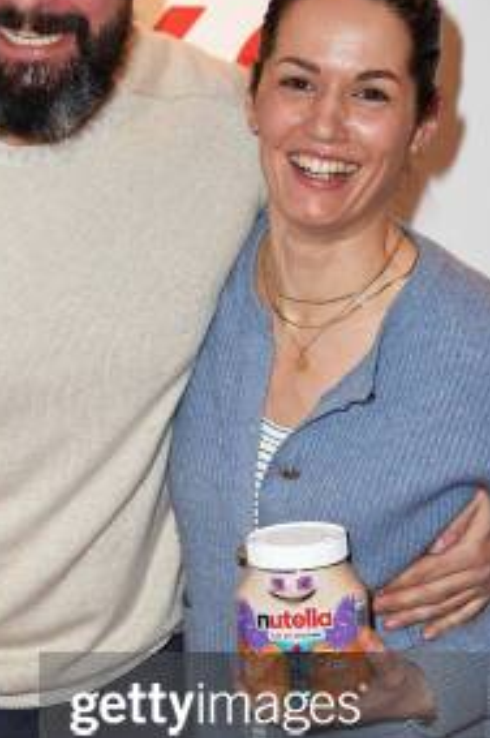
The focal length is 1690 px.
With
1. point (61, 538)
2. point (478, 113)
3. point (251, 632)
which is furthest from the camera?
point (478, 113)

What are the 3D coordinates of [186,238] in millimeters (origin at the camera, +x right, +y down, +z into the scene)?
(-54, -120, 1564)

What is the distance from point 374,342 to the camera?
1.42 metres

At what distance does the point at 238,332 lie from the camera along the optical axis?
4.99 feet

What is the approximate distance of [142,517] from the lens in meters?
1.58

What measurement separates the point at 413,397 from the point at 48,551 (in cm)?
37

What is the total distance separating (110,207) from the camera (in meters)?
1.54

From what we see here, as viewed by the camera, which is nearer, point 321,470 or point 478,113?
point 321,470

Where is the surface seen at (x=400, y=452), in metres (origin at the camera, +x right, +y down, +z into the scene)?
(0.13, 0.07, 1.39)

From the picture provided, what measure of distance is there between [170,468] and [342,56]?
15.9 inches

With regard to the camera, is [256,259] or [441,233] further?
[441,233]

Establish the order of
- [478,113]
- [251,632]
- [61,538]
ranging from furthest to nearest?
[478,113] > [61,538] > [251,632]

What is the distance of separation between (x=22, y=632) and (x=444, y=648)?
0.39 metres

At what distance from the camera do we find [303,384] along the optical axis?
1.45 metres

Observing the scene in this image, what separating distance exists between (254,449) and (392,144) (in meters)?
0.29

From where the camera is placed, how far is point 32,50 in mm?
1492

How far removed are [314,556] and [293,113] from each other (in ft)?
1.33

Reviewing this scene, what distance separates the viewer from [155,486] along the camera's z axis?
159cm

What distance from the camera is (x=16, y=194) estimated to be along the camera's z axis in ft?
4.95

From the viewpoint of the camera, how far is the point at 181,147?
5.28 ft

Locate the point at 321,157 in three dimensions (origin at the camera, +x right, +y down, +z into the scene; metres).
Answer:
(0.06, -0.18, 1.44)

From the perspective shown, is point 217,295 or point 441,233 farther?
point 441,233

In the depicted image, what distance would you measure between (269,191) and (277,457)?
0.80ft
